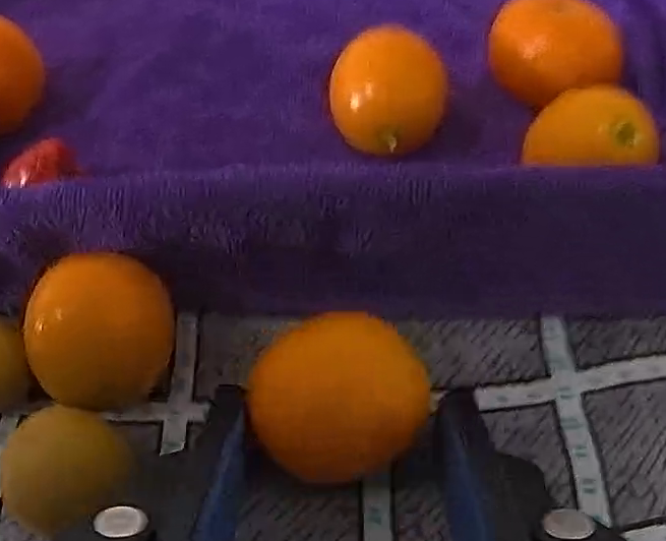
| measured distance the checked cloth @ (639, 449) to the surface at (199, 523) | 8.9 centimetres |
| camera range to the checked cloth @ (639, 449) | 11.6 centimetres |
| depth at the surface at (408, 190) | 11.9 centimetres |
